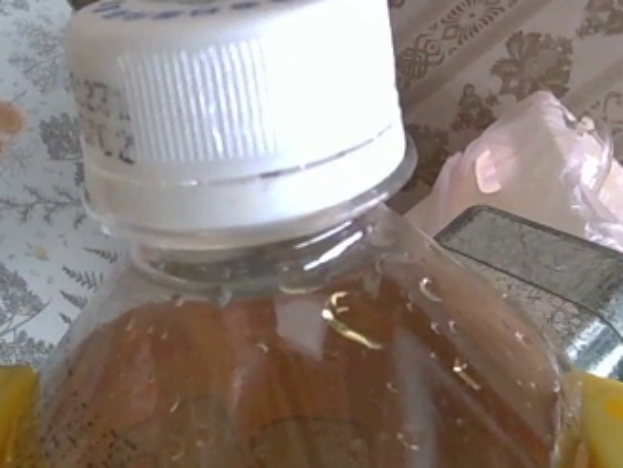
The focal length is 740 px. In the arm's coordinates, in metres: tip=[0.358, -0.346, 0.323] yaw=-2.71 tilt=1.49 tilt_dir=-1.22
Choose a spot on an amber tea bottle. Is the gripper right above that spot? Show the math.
Amber tea bottle: at (291, 406)
Where the gripper would land: (288, 411)
Offset right in the image: about -0.011 m
Offset up in the image: about -0.012 m
Image right, in the arm's axes = (cos(yaw), sin(yaw)) = (cos(-2.71), sin(-2.71)) = (-0.908, -0.418)
Image up, in the arm's axes = (-sin(yaw), cos(yaw)) = (0.418, -0.908)
Move = offset right * image right + offset up * image up = -0.011 * (-0.908, -0.418) + (-0.012) * (0.418, -0.908) = (0.005, 0.015) m
New position = tip + move = (0.358, -0.346) + (0.005, 0.015) = (0.363, -0.331) m
Length of the move = sqrt(0.005^2 + 0.015^2) = 0.016 m
Lined up (within 0.02 m)? 0.016 < 0.02, so yes
